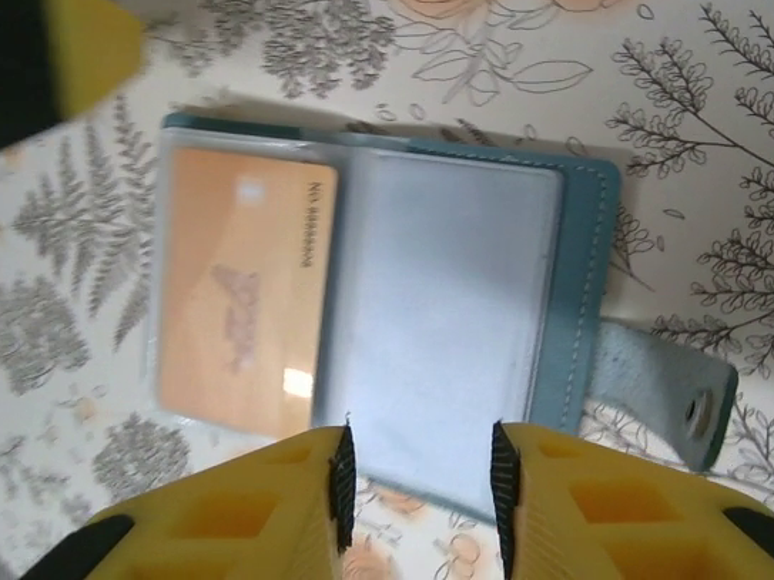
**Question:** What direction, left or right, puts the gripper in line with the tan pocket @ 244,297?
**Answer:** Pretty sure it's left.

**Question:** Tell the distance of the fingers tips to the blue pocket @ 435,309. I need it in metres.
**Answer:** Estimated at 0.074 m.

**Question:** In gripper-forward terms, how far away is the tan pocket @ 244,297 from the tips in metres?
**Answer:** 0.079 m forward.

